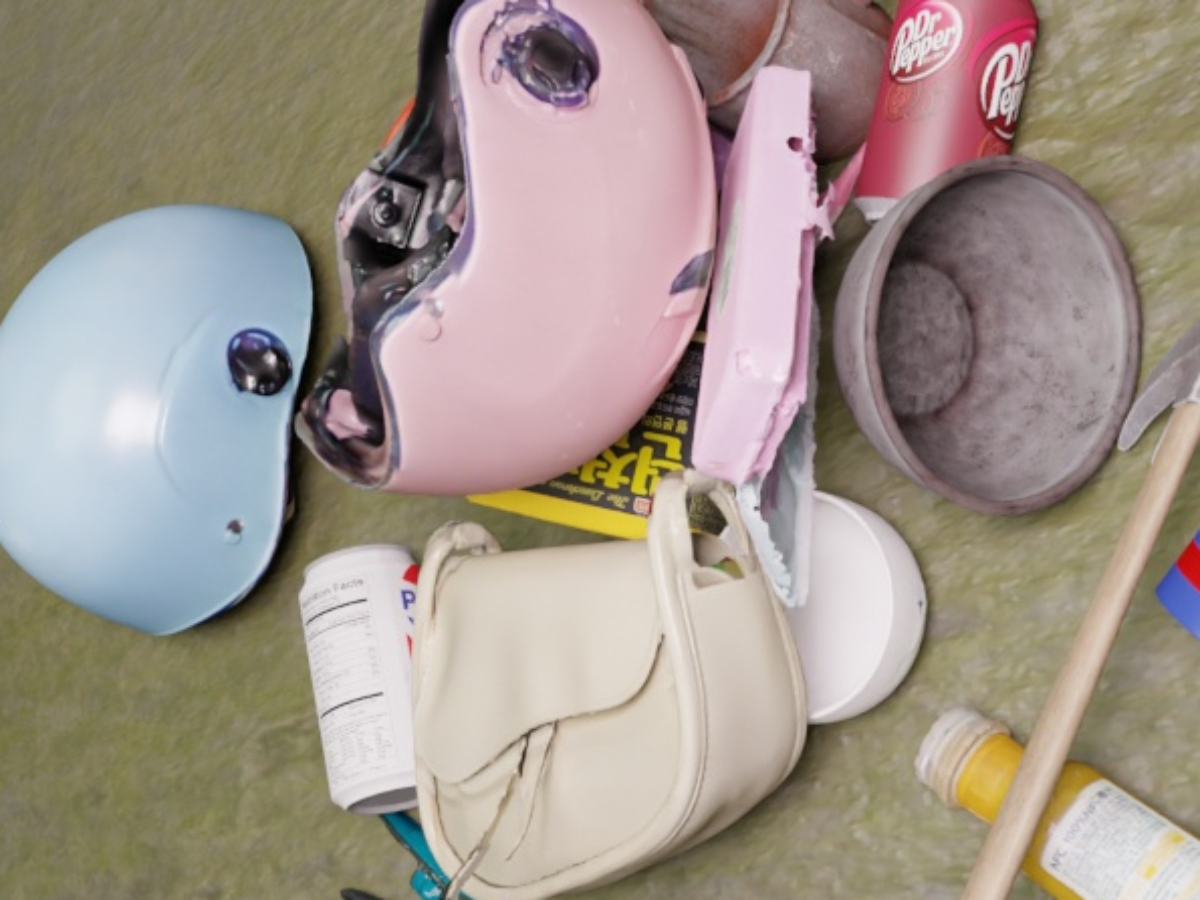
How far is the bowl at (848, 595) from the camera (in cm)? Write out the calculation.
Endpoints: (862, 506), (812, 725)
Physical size ~ 10.1 cm
Size in the image = sqrt((862 - 812)**2 + (725 - 506)**2) = 225 px
Focal length ~ 1850 px
Distance from the camera = focal length * physical size / size in the image = 1850 * 10.1 / 225 = 83.0 cm
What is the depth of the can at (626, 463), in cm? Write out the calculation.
Endpoints: (472, 502), (703, 334)
Physical size ~ 13.9 cm
Size in the image = sqrt((703 - 472)**2 + (502 - 334)**2) = 286 px
Distance from the camera = focal length * physical size / size in the image = 1850 * 13.9 / 286 = 89.9 cm
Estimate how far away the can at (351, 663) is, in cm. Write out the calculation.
Endpoints: (359, 545), (358, 814)
Physical size ~ 14.5 cm
Size in the image = sqrt((359 - 358)**2 + (814 - 545)**2) = 269 px
Distance from the camera = focal length * physical size / size in the image = 1850 * 14.5 / 269 = 99.7 cm
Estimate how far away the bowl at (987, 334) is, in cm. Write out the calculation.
Endpoints: (987, 157), (987, 514)
Physical size ~ 14.9 cm
Size in the image = 514 - 157 = 357 px
Distance from the camera = focal length * physical size / size in the image = 1850 * 14.9 / 357 = 77.2 cm
